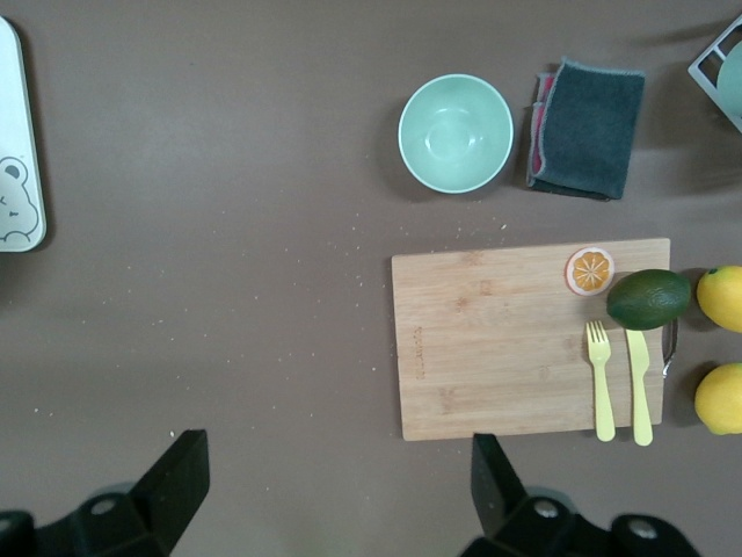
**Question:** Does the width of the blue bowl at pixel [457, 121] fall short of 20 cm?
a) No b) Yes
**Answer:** b)

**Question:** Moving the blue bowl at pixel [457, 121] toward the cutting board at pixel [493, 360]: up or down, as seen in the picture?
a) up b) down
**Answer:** b)

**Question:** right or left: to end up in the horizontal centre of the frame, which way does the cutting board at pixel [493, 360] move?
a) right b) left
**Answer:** b)

